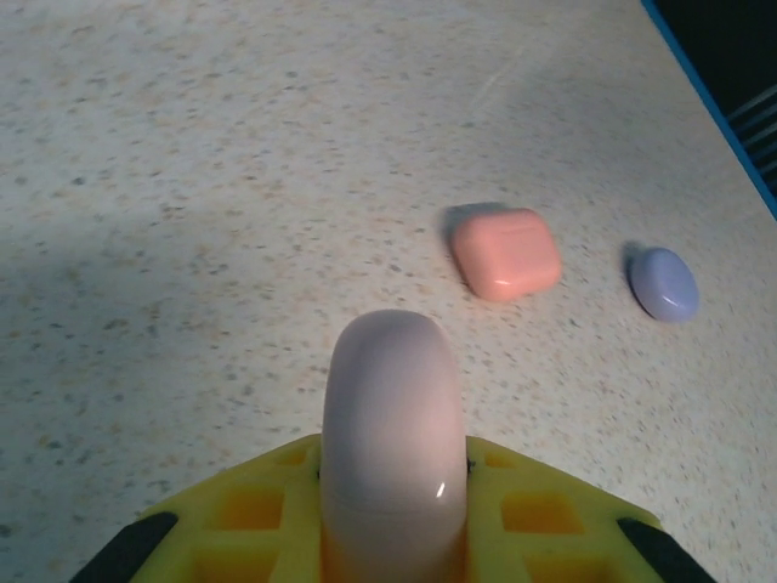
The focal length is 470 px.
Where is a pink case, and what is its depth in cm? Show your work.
Location: (508, 260)
Opposite edges: (493, 213), (520, 296)
Size in pixels = √((520 - 493)² + (296 - 213)²) = 87 px
True size ≈ 4.2 cm
Depth = focal length · true size / size in pixels = 470 · 4.2 / 87 = 22.7 cm
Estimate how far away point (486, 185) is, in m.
0.265
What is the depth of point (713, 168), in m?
0.453
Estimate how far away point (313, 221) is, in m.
0.198
